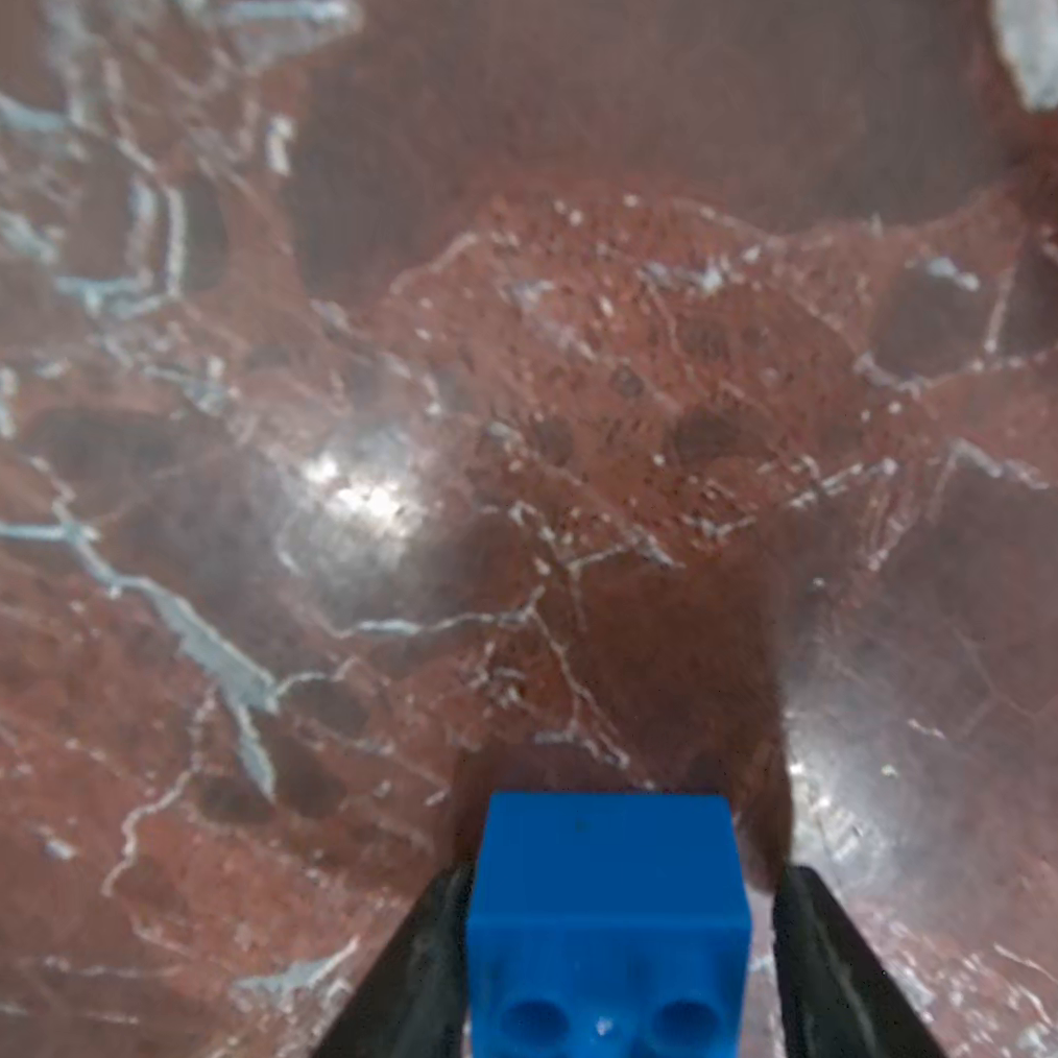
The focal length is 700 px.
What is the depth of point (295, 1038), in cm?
10.7
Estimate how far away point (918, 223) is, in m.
0.072
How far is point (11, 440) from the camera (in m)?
0.077
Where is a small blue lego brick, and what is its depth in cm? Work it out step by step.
Position in the image: (605, 943)
Opposite edges: (466, 960), (747, 960)
Size in the image = 747 - 466 = 281 px
Actual size ~ 3.2 cm
Distance = focal length * actual size / size in the image = 700 * 3.2 / 281 = 8.0 cm
